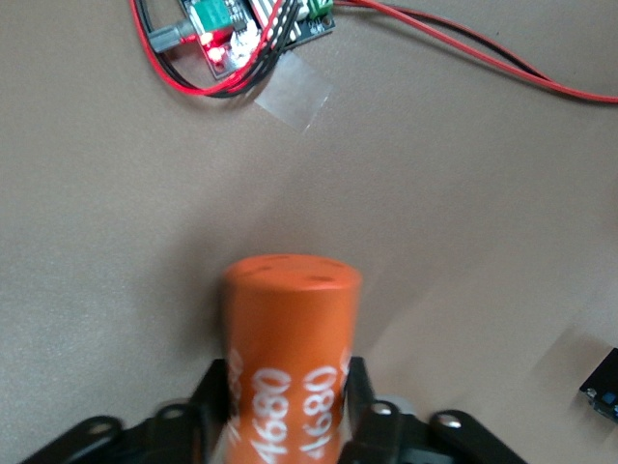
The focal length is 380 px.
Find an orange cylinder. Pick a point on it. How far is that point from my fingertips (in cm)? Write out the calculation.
Where the fingertips would meet: at (288, 377), depth: about 16.4 cm
Orange cylinder: at (291, 304), depth: about 11.7 cm
Ahead = object depth - fingertip depth = 11.7 - 16.4 = -4.7 cm
Right of the fingertips: about 0.4 cm
Down from the fingertips: about -4.1 cm
Total distance = sqrt(ahead^2 + right^2 + down^2) = sqrt((-4.7)^2 + 0.4^2 + (-4.1)^2) = 6.2 cm
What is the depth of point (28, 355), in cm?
14.1
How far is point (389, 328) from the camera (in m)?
0.175
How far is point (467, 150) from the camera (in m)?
0.167
